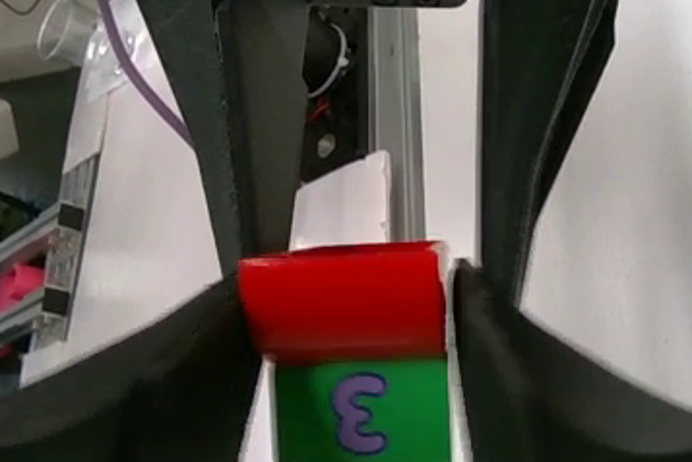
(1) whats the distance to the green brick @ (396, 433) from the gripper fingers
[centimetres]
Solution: It measures 3.2 centimetres.
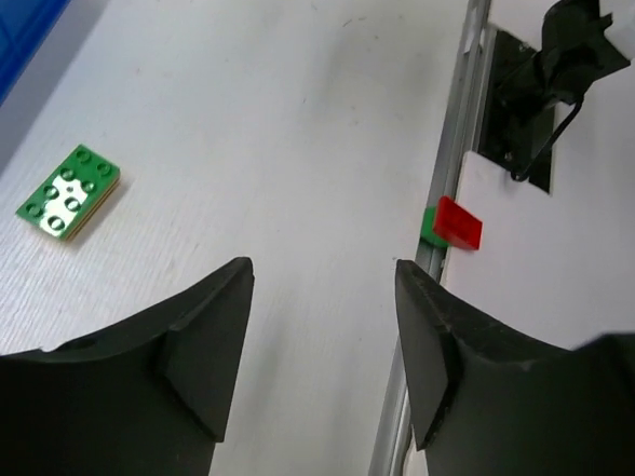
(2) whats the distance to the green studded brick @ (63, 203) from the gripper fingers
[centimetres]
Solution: It measures 23.0 centimetres.
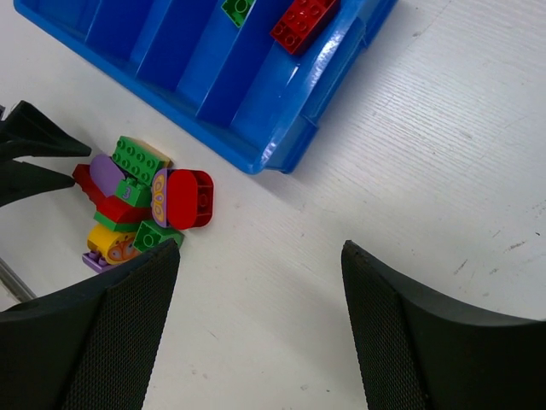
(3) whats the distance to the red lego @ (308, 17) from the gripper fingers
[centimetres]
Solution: It measures 24.0 centimetres.
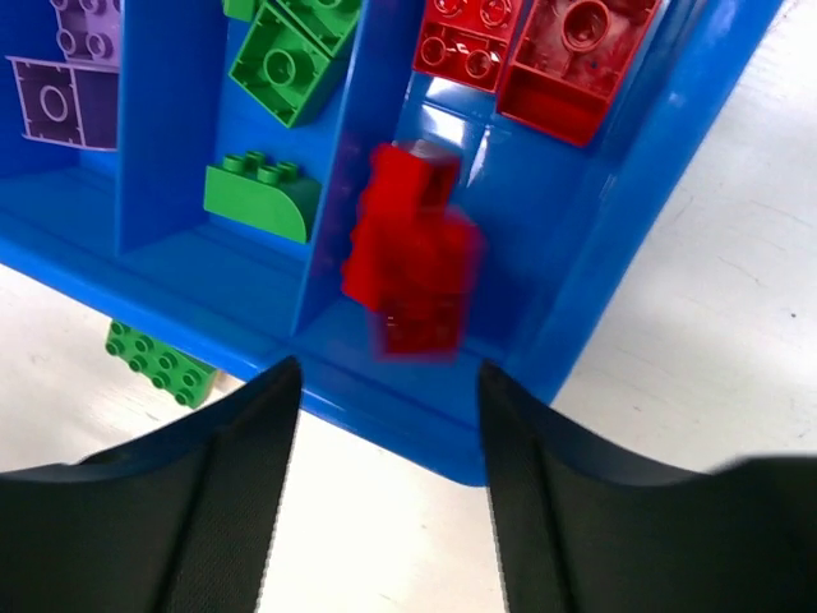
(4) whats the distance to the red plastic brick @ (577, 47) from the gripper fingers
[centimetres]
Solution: It measures 10.7 centimetres.
